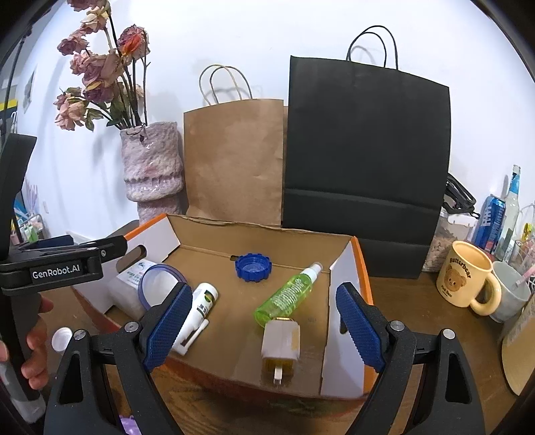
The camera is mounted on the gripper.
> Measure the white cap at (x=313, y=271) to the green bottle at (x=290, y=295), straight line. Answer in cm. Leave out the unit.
6
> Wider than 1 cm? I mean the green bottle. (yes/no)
yes
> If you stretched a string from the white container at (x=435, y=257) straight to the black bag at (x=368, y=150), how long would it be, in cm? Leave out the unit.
23
